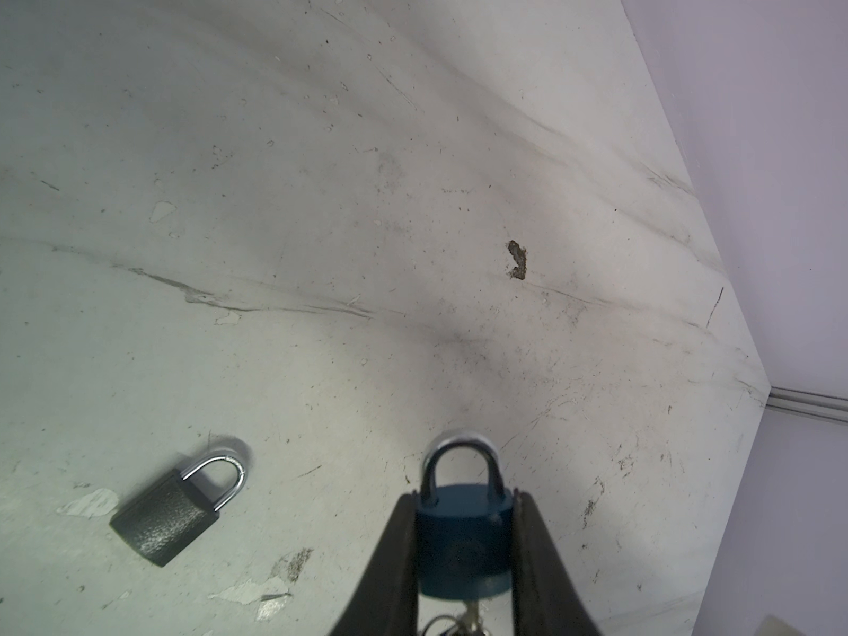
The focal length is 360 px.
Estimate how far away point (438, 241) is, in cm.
25.5
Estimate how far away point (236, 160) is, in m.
0.187
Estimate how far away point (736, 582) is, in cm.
56.0
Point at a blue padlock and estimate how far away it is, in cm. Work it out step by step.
Position in the image: (463, 513)
Edge pixels: (416, 515), (511, 515)
Size in pixels = 511 − 416 = 95 px
True size ≈ 2.2 cm
Distance from the camera = focal length × true size ÷ size in pixels = 360 × 2.2 ÷ 95 = 8.3 cm
